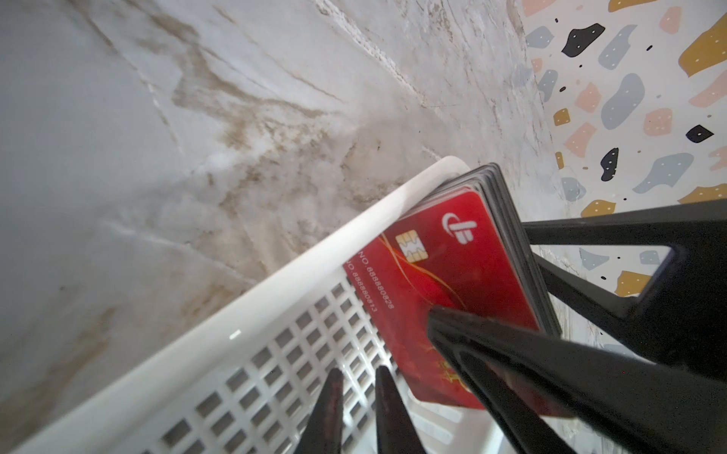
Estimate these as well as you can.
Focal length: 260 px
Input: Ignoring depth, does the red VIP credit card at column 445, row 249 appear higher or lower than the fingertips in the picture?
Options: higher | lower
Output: higher
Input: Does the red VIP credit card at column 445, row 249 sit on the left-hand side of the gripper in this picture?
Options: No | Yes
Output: No
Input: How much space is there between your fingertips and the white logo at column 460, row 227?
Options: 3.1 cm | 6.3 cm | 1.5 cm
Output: 6.3 cm
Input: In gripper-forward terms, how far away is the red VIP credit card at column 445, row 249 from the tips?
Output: 0.9 cm
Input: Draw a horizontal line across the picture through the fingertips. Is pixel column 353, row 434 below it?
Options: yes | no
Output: yes
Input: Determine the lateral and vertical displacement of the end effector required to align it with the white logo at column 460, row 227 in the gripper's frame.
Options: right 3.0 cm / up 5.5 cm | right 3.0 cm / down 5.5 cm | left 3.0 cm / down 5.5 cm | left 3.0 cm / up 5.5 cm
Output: right 3.0 cm / up 5.5 cm
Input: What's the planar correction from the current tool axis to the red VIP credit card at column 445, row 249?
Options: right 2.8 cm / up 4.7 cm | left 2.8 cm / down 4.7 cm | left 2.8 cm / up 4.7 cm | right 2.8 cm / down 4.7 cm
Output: right 2.8 cm / up 4.7 cm
